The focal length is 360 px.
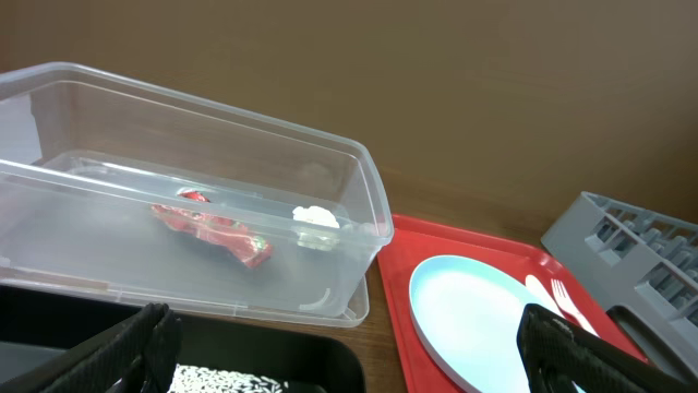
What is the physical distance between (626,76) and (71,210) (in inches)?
30.46

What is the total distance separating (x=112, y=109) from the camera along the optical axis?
1.156 feet

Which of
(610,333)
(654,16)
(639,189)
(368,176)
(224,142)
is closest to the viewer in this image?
(368,176)

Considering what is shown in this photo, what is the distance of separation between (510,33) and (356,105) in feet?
0.859

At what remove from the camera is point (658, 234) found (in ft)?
1.915

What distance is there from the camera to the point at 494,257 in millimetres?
487

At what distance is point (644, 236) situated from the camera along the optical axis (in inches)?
23.21

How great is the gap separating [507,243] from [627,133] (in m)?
0.370

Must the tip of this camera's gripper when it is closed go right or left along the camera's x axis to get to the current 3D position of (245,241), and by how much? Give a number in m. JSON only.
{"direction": "left", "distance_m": 0.070}

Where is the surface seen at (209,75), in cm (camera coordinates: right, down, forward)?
(-21.3, -18.5, 53.5)

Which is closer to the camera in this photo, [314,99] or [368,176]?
[368,176]

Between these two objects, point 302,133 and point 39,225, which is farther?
point 302,133

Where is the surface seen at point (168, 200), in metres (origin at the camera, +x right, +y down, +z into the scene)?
(-0.112, 0.002, 0.217)

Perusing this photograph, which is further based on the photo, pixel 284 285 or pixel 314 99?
pixel 314 99

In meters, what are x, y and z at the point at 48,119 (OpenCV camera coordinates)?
(-0.280, -0.073, 0.325)

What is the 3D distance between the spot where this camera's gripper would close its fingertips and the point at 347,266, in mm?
173

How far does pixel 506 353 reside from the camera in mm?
340

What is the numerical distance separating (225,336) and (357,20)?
457 mm

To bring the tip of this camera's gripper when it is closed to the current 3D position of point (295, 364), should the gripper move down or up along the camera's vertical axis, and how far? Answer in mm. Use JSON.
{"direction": "down", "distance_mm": 83}

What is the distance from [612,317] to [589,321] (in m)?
0.044

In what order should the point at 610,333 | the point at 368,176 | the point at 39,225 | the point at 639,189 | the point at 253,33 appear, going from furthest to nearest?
the point at 639,189 > the point at 253,33 > the point at 610,333 > the point at 368,176 > the point at 39,225

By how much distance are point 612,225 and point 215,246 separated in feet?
1.688

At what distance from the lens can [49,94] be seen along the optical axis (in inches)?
12.59

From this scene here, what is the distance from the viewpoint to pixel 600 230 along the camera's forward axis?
1.646ft

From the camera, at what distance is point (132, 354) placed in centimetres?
7.6

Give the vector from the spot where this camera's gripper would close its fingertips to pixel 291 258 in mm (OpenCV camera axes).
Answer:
(-41, 10, 160)

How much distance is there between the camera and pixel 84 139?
36.6cm
